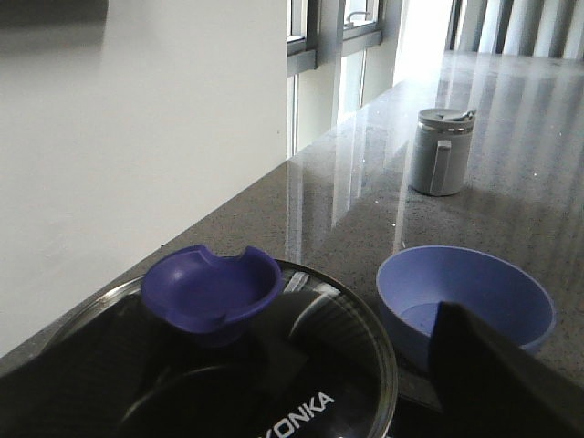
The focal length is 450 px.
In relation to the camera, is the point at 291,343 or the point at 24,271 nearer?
the point at 291,343

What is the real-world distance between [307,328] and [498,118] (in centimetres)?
104.9

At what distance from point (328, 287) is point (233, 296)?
0.250 feet

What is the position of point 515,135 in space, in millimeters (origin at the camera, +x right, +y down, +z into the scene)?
(487, -143, 993)

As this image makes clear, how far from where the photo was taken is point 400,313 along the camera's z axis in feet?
1.47

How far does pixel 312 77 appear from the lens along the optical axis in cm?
167.9

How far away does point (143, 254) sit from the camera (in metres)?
0.54

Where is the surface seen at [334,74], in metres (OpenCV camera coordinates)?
(0.154, -0.465, 1.659)

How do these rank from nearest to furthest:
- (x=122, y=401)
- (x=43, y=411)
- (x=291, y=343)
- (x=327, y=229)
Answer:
(x=43, y=411)
(x=122, y=401)
(x=291, y=343)
(x=327, y=229)

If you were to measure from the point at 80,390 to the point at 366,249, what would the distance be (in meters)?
0.51

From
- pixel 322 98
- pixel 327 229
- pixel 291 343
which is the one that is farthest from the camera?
pixel 322 98

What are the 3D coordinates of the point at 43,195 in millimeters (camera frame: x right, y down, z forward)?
(-221, -4, 402)

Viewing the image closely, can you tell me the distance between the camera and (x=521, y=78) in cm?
155.7

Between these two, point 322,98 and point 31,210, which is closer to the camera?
point 31,210

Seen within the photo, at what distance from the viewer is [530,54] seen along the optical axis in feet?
6.95

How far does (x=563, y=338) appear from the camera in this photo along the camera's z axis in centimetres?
43.9

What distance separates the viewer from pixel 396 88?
1.40m

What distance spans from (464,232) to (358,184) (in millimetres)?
195

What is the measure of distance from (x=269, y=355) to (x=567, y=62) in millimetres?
2135

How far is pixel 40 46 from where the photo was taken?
36.9 centimetres

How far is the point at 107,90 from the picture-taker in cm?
43.7

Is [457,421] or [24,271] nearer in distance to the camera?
[457,421]

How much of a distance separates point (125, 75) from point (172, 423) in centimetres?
36.5
